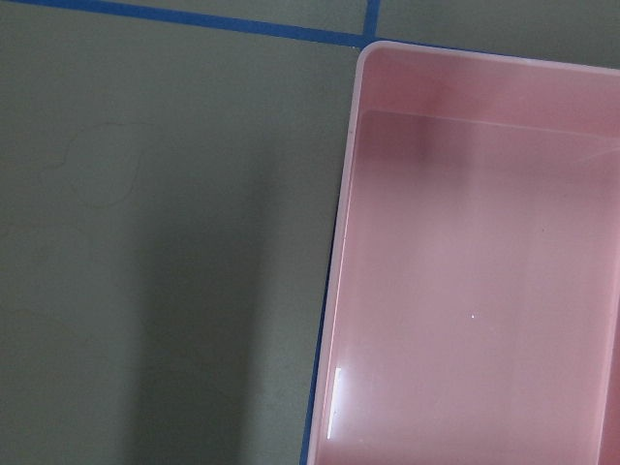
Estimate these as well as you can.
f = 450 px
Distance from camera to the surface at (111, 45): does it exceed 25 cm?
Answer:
yes
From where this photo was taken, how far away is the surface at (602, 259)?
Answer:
35.3 cm
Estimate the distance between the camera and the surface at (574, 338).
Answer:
35.3 cm
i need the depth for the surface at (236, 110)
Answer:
36.2 cm
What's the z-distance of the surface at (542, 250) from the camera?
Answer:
35.4 cm
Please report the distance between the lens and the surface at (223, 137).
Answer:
36.3 cm
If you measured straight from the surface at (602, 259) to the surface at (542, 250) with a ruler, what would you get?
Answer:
4.7 cm
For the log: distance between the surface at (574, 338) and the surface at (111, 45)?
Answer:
44.0 cm
